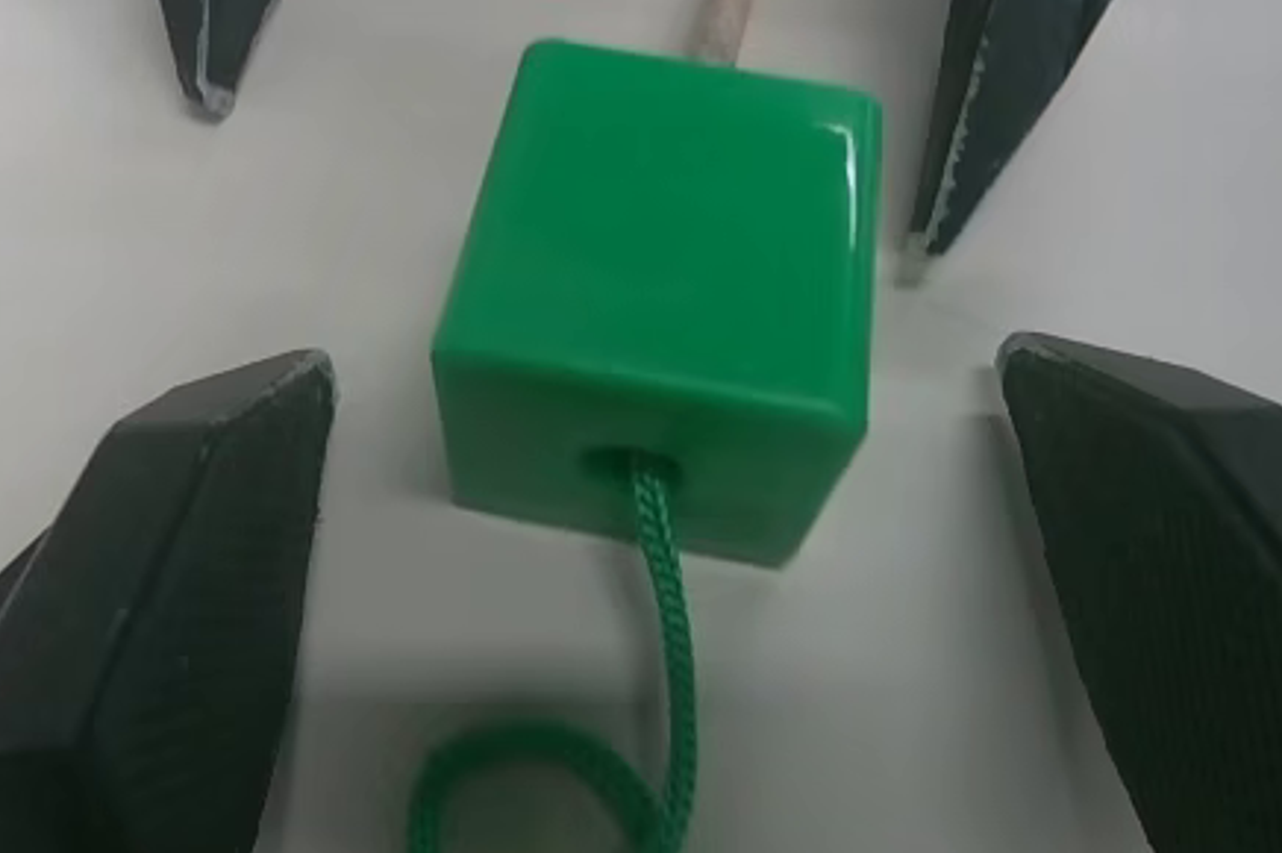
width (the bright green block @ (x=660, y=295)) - 29 millimeters
